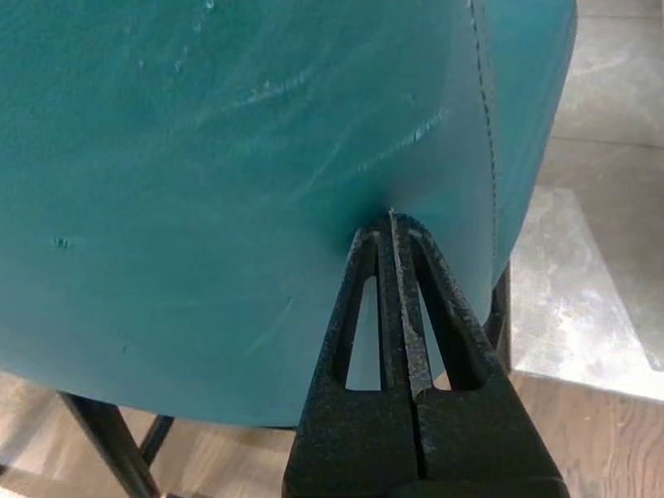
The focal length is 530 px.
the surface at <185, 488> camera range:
77.6 cm
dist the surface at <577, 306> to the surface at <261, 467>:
56.7 cm
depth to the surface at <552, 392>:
77.5 cm
